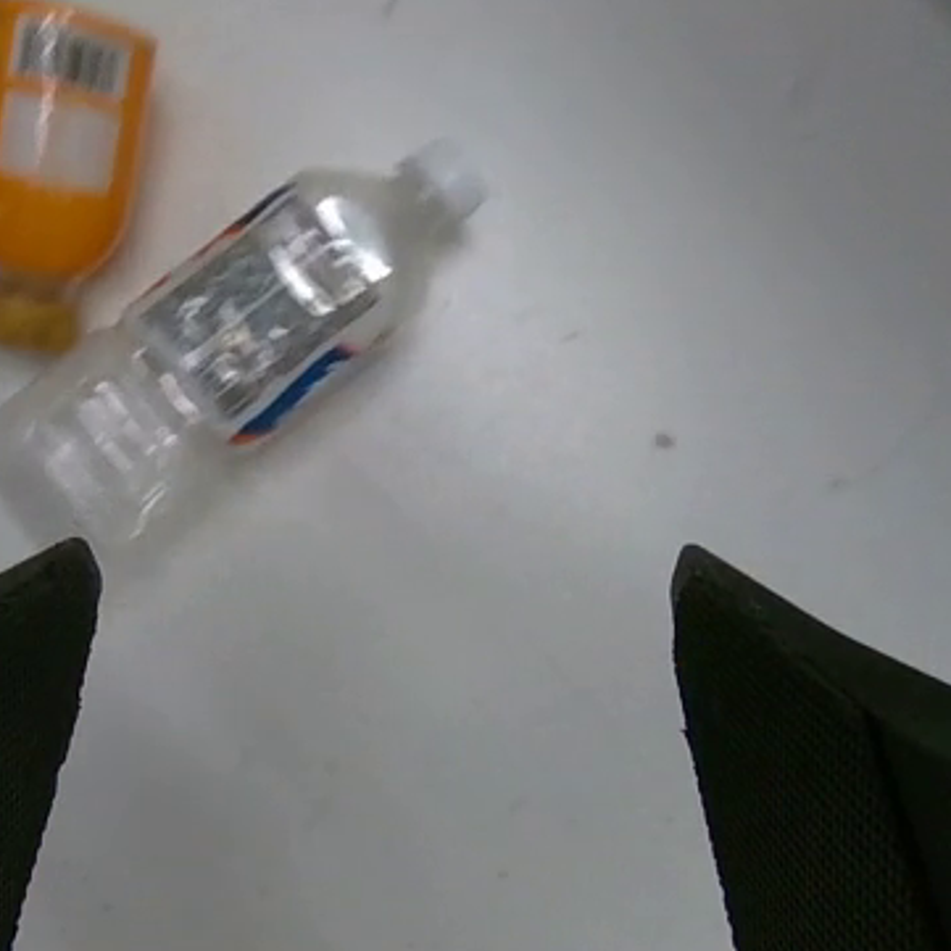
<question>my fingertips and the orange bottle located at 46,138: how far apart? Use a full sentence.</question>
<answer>The orange bottle located at 46,138 lies roughly 254 mm from the fingertips.</answer>
